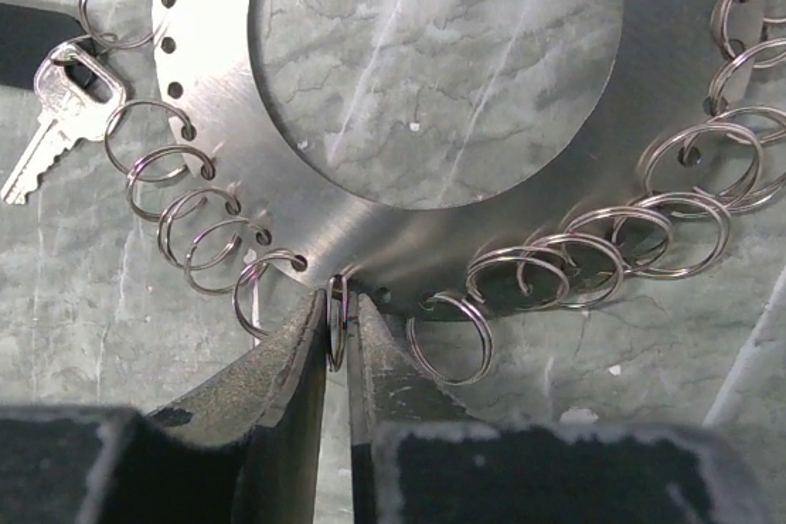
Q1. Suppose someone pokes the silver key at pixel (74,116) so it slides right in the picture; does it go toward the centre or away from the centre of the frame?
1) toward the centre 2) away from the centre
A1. 1)

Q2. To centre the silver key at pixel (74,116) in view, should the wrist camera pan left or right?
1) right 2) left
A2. 2)

